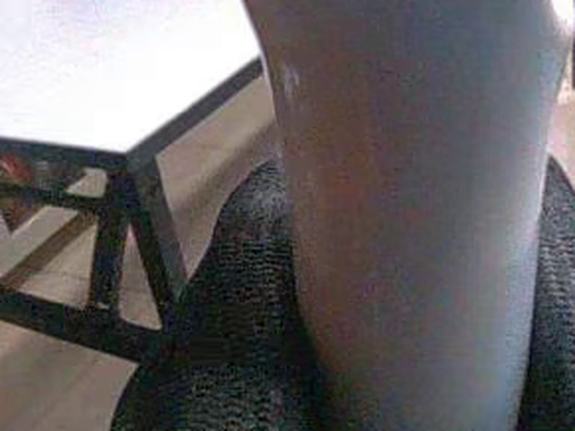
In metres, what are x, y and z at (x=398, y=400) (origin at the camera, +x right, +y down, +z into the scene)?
(0.008, 0.014, 0.062)

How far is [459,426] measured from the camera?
0.063m

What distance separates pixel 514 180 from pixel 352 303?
0.048 feet

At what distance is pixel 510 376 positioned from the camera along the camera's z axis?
63 millimetres

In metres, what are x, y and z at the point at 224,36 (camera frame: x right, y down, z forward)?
(-0.051, -0.144, 0.641)

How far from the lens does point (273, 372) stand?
0.207ft

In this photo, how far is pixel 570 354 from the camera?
0.211ft

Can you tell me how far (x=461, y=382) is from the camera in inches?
2.40

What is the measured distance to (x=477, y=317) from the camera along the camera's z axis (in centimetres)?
5.9

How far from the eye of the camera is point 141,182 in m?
0.545

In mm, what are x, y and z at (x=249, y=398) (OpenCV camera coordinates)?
(-3, 13, 61)

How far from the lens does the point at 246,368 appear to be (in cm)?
6.3

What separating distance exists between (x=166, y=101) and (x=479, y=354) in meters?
0.500

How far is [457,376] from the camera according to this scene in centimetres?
6.1
